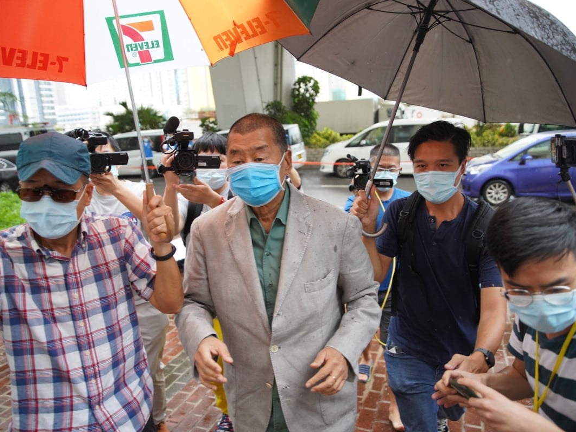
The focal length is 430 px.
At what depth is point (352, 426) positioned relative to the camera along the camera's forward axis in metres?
2.04

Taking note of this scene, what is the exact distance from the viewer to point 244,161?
6.53 ft

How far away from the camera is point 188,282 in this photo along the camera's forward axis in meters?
1.96

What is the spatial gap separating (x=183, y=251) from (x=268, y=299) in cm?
192

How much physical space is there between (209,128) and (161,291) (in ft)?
58.6

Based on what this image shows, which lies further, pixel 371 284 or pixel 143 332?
pixel 143 332

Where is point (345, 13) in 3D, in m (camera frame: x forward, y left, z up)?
(2.38, -0.31, 1.11)

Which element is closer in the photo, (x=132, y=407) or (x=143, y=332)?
(x=132, y=407)

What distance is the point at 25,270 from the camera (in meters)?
1.69

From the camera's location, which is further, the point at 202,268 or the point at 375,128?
the point at 375,128

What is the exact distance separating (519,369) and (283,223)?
3.61 feet

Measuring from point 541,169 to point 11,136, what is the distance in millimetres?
19756

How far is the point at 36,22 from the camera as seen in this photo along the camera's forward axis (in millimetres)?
2028

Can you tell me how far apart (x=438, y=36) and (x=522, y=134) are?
15.7 meters

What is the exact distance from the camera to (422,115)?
18886 mm

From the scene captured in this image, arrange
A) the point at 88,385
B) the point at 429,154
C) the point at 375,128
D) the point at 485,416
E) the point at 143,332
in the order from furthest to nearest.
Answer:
the point at 375,128
the point at 143,332
the point at 429,154
the point at 88,385
the point at 485,416

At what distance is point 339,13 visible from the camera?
236 cm

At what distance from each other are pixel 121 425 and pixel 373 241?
1507 mm

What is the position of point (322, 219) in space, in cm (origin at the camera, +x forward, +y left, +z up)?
(195, -15, -2)

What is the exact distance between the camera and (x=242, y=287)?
73.1 inches

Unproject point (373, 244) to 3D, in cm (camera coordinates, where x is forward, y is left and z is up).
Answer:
(240, -47, -16)

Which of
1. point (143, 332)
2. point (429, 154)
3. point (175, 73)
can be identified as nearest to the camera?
point (429, 154)

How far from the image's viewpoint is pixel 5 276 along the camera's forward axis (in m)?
1.67
